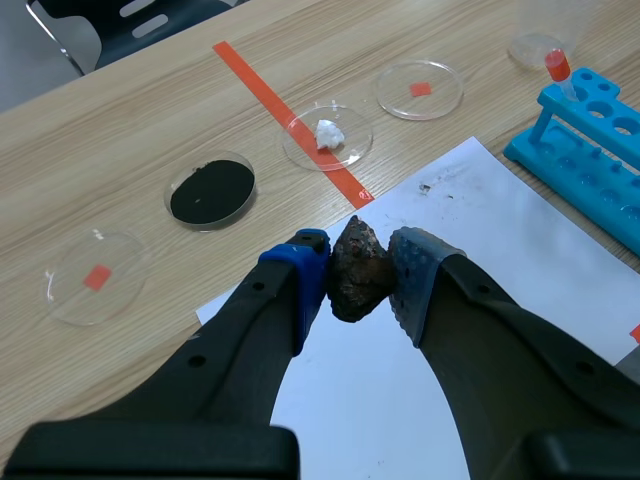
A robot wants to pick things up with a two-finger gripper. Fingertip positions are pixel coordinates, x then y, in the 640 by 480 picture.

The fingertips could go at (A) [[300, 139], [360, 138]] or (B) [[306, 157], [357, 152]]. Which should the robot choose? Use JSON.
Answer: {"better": "A", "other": "misses"}

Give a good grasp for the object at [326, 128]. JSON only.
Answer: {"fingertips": [[305, 141], [354, 134]]}

